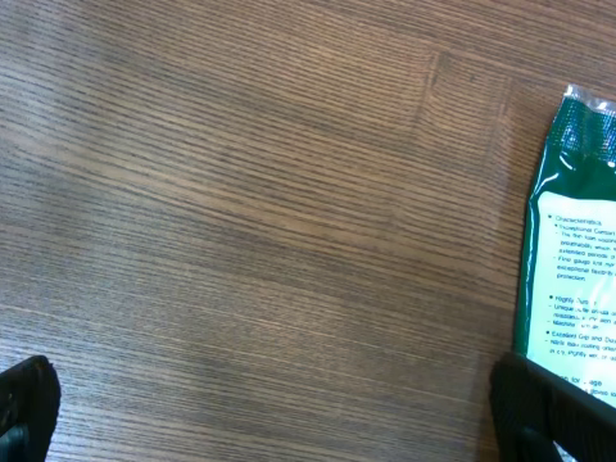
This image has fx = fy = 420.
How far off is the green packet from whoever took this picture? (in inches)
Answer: Maybe 6.9 inches.
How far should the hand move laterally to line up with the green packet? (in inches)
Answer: 5.5 inches to the right.
